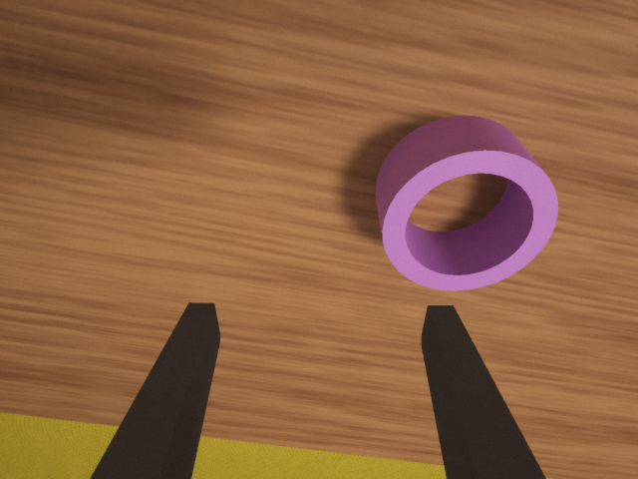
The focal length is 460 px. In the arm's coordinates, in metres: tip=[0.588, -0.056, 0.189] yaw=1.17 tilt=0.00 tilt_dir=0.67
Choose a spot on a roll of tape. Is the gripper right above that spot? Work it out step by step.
Roll of tape: pixel (478, 241)
Where the gripper would land: (321, 104)
Offset right in the image ≈ 0.110 m
Offset up in the image ≈ -0.089 m
Image right, in the arm's axes = (cos(yaw), sin(yaw)) = (cos(1.17), sin(1.17)) = (0.390, 0.921)
Image up, in the arm's axes = (-sin(yaw), cos(yaw)) = (-0.921, 0.390)
Move = offset right × image right + offset up × image up = 0.110 × (0.390, 0.921) + (-0.089) × (-0.921, 0.390) = (0.125, 0.067) m
Goal = tip + move = (0.588, -0.056) + (0.125, 0.067) = (0.713, 0.011) m
Distance to move = √(0.125² + 0.067²) = 0.142 m
Lined up (within 0.02 m)? 0.142 ≥ 0.02, so no
